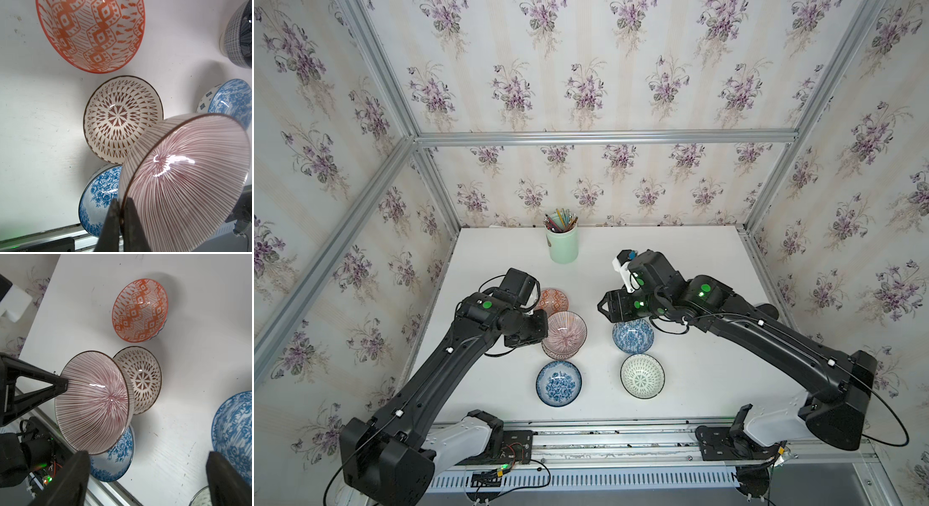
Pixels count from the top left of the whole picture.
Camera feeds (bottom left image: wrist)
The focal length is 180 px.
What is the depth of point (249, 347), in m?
0.298
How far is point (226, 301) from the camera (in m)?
0.326
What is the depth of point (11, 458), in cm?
32.8
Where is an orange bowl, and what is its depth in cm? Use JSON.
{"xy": [139, 310], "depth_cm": 38.4}
